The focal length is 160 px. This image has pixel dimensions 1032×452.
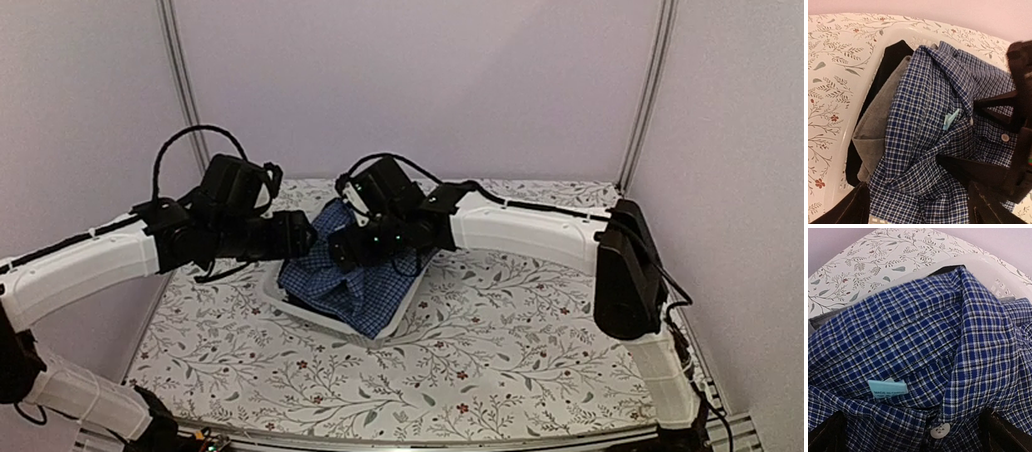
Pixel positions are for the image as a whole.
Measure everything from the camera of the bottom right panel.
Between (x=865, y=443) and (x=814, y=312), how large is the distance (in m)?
0.32

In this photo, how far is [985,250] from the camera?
36.8 cm

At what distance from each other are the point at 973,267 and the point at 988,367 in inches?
6.51

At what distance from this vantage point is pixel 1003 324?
91mm

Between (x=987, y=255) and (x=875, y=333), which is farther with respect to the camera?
(x=987, y=255)

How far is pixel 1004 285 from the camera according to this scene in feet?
0.60

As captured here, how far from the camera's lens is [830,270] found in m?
0.35

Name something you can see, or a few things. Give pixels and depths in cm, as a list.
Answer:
- white button [940, 431]: 7.7 cm

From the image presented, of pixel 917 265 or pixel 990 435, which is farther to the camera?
pixel 917 265

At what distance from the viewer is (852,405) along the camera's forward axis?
79 mm

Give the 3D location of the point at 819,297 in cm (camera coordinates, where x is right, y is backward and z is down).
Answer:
(-23.4, -31.1, -10.1)

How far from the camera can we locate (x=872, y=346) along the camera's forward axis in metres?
0.09

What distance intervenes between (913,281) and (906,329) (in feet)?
0.13

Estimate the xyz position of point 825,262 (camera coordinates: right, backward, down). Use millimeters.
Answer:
(-294, -397, -246)

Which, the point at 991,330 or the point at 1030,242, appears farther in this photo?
the point at 1030,242

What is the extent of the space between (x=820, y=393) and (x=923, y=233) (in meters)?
0.47

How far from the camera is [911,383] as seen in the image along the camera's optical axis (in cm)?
8.4

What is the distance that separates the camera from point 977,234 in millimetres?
347
